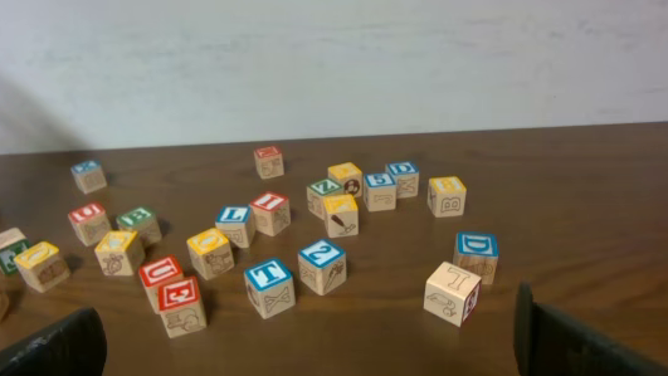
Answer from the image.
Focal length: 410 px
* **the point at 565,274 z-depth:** 35.4 centimetres
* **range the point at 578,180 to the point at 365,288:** 30.8 centimetres
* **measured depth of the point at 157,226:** 40.7 centimetres
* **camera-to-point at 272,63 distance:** 57.0 centimetres
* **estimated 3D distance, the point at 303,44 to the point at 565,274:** 41.3 centimetres
